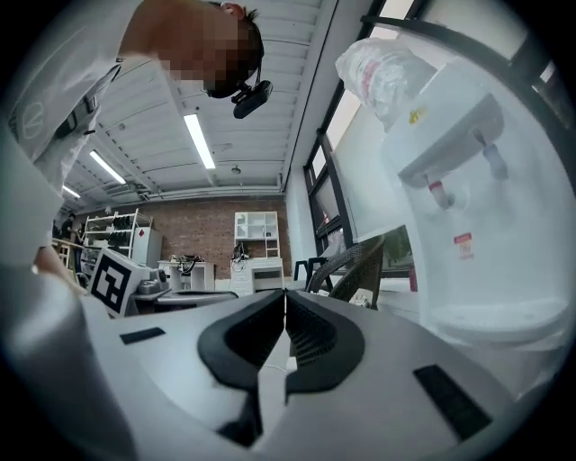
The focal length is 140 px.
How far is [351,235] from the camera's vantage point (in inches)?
54.73

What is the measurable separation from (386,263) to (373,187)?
677 millimetres

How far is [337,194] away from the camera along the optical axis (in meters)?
1.57

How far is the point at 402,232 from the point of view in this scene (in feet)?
2.74

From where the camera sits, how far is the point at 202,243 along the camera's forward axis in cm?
300.6

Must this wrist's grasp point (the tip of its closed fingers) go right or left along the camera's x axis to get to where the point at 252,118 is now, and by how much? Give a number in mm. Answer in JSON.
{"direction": "left", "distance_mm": 594}

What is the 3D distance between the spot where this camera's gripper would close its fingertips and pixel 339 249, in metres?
1.06

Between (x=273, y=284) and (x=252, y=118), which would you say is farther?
(x=273, y=284)

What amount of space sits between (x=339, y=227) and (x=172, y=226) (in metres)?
3.97

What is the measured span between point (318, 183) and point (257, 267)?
1879 mm

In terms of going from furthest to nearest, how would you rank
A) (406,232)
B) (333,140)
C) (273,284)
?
(273,284)
(333,140)
(406,232)

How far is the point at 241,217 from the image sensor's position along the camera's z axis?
123.61 inches

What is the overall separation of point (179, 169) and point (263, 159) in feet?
6.83

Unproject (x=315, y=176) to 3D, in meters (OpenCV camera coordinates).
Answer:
(0.535, -0.942, 2.578)

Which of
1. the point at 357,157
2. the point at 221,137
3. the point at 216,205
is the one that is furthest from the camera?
the point at 216,205

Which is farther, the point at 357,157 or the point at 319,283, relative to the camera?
the point at 357,157

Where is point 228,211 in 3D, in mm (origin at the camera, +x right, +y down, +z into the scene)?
(-1584, -347, 3374)

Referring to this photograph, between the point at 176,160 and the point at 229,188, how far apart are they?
1.43 meters

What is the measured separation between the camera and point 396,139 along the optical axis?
0.22m

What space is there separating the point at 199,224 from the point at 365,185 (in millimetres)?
3637

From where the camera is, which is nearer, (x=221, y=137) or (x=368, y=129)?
(x=368, y=129)

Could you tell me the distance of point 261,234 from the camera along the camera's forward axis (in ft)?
10.22

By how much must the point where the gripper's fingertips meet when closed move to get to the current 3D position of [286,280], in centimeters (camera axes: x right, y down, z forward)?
(-3.6, 126.9, 294.0)

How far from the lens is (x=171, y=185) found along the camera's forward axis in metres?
3.04

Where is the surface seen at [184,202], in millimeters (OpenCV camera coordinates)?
(-2921, -621, 3219)

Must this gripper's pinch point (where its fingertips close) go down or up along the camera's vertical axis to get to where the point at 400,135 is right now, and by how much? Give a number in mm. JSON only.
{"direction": "up", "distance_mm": 241}

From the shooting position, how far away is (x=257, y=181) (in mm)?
3591
